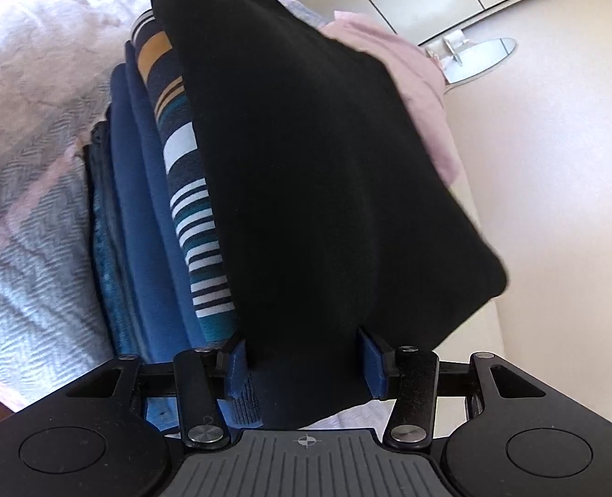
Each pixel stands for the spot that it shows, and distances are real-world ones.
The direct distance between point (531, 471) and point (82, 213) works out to 0.409 m.
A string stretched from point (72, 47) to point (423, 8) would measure 1.957 m.
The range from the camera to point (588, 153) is 0.835 m.
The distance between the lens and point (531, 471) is 0.041 m.
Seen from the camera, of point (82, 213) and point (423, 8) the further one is point (423, 8).
